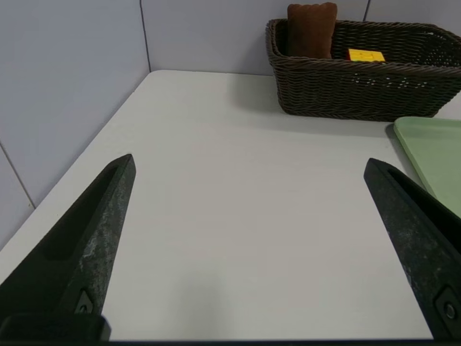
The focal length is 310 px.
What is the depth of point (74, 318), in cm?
5.9
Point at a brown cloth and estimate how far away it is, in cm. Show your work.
Pixel: (310, 17)
Edge pixels: (288, 30), (334, 30)
Apparent span = 334 − 288 = 46 px
Physical span ≈ 7.2 cm
Depth = focal length × physical span ÷ apparent span = 310 × 7.2 ÷ 46 = 48.5 cm
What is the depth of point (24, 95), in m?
0.30
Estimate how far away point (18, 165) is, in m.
0.31
